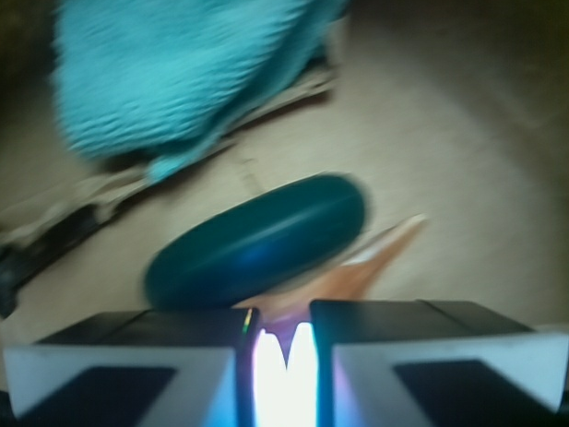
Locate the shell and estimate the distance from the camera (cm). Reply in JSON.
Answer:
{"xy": [361, 268], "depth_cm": 9.9}

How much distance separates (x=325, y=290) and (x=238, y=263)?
0.03 metres

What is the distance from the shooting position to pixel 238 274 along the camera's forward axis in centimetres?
8.1

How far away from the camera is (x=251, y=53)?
0.270 feet

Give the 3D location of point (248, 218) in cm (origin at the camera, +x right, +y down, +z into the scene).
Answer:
(-1.0, 0.1, 8.5)

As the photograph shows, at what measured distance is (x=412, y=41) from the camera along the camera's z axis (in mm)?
112

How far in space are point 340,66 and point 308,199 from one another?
6.0 cm

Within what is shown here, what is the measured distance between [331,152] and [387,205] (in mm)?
27

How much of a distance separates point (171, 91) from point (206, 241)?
0.138ft

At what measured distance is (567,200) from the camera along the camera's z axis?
96 mm

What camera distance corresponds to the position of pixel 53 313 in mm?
95

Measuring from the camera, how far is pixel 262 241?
82 mm

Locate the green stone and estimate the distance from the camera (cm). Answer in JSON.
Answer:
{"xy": [259, 239], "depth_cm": 8.2}

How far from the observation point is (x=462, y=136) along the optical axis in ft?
0.35

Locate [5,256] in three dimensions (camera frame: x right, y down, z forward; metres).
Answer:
(-0.097, 0.015, 0.095)

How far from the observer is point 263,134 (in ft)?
0.36
